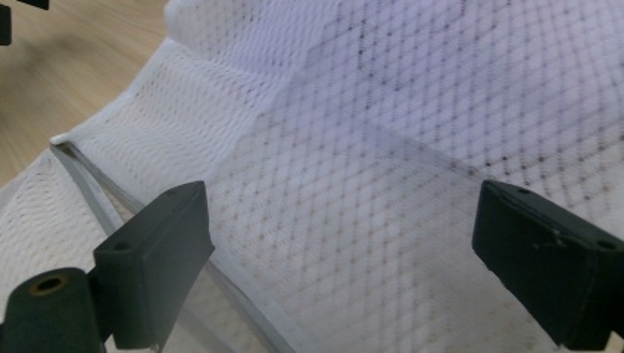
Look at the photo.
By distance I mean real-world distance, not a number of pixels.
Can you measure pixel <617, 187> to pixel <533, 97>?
~4.2 cm

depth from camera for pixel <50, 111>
About 24.5 cm from the camera.

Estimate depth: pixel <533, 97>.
It's 12.5 cm away.

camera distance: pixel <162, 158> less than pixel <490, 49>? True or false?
False.

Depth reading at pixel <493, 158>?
Its depth is about 13.0 cm.

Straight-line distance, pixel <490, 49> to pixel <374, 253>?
approx 9.7 cm

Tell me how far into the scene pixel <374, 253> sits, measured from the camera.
I'd estimate 13.4 cm.

